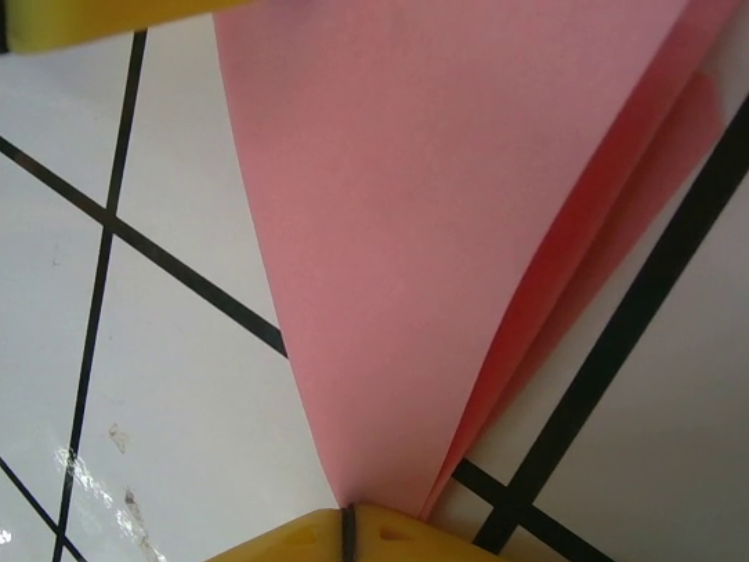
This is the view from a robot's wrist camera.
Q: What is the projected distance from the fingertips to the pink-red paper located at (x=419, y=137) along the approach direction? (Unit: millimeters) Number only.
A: 9
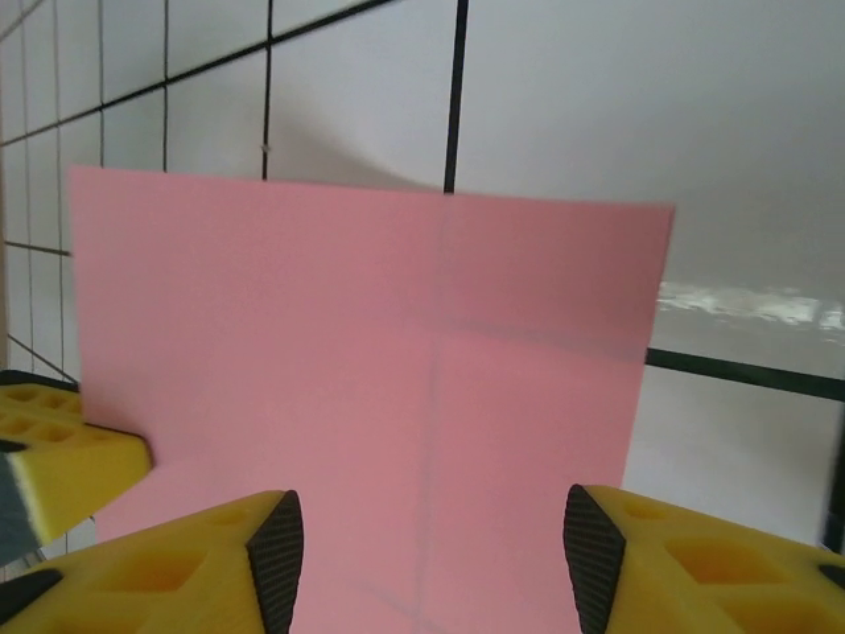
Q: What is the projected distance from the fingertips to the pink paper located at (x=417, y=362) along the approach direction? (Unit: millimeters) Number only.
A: 74
